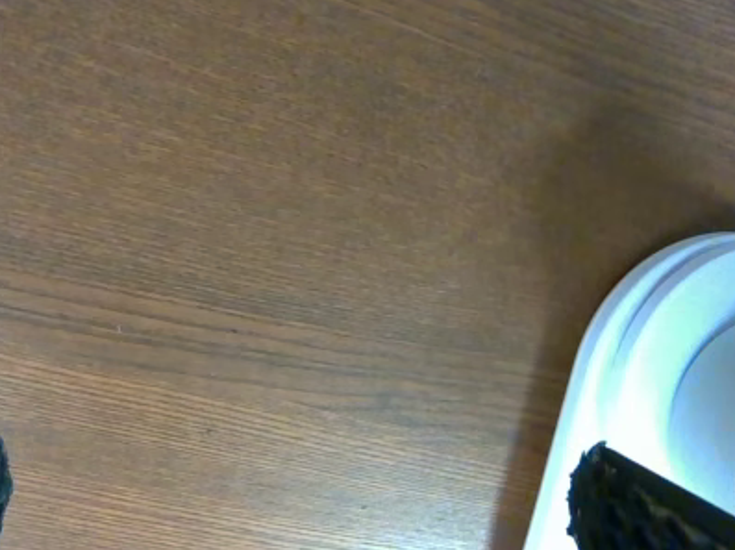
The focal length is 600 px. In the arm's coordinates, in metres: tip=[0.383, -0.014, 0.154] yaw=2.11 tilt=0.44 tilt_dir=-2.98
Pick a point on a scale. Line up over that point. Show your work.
Scale: pixel (721, 278)
Where the gripper would land: (233, 324)
Error right in the image ≈ 0.203 m
Error up in the image ≈ 0.022 m
Image right, in the arm's axes = (cos(yaw), sin(yaw)) = (cos(2.11), sin(2.11)) = (-0.513, 0.858)
Image up, in the arm's axes = (-sin(yaw), cos(yaw)) = (-0.858, -0.513)
Move = error right · image right + error up · image up = 0.203 · (-0.513, 0.858) + 0.022 · (-0.858, -0.513) = (-0.123, 0.163) m
Target = tip + move = (0.383, -0.014) + (-0.123, 0.163) = (0.260, 0.149) m
Length of the move = √((-0.123)² + 0.163²) = 0.204 m
Lined up to begin with (within 0.02 m)? 0.204 ≥ 0.02, so no
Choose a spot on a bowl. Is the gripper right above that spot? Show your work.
Bowl: pixel (734, 371)
Where the gripper would land: (233, 324)
Error right in the image ≈ 0.186 m
Error up in the image ≈ -0.012 m
Image right, in the arm's axes = (cos(yaw), sin(yaw)) = (cos(2.11), sin(2.11)) = (-0.513, 0.858)
Image up, in the arm's axes = (-sin(yaw), cos(yaw)) = (-0.858, -0.513)
Move = error right · image right + error up · image up = 0.186 · (-0.513, 0.858) + (-0.012) · (-0.858, -0.513) = (-0.085, 0.166) m
Target = tip + move = (0.383, -0.014) + (-0.085, 0.166) = (0.298, 0.152) m
Length of the move = √((-0.085)² + 0.166²) = 0.186 m
Lined up (within 0.02 m)? 0.186 ≥ 0.02, so no
